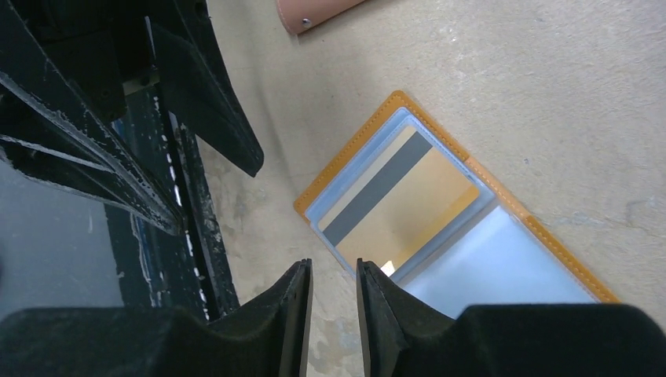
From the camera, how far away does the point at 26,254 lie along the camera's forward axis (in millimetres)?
444

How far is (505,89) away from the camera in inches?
7.04

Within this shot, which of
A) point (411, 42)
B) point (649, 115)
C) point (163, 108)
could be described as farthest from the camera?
point (163, 108)

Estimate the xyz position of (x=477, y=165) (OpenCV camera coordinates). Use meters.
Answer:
(0.075, -0.015, 0.184)

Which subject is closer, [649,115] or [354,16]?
[649,115]

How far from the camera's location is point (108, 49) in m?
0.160

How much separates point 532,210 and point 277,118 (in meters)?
0.177

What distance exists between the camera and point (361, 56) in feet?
0.720

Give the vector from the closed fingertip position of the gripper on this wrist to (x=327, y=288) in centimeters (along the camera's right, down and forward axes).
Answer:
(-0.5, 3.0, 8.6)

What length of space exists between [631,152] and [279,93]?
0.689ft

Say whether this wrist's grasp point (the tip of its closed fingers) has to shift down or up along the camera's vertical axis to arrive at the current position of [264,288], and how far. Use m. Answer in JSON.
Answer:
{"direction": "down", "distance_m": 0.037}

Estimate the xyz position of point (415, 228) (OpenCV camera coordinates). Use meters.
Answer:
(0.043, 0.020, 0.191)

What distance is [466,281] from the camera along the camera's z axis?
17.8 centimetres

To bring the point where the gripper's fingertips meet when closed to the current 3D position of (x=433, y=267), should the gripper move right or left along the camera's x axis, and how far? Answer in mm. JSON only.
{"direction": "right", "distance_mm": 55}

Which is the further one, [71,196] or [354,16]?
[71,196]

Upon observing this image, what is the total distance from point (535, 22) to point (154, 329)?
0.684 ft

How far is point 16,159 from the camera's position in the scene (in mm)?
149

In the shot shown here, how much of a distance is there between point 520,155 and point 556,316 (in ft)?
0.533

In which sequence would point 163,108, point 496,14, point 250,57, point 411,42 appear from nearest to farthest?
point 496,14 < point 411,42 < point 250,57 < point 163,108

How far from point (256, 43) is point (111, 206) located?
0.760 feet

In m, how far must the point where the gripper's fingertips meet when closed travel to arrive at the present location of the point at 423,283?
0.069

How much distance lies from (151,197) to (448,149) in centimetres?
14.7

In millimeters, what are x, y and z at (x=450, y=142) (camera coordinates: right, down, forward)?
(62, -28, 190)

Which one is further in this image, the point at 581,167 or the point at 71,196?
the point at 71,196

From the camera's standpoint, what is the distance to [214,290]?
0.288 m

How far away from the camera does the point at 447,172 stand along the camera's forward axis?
7.19 inches

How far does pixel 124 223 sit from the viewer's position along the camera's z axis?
33.6cm
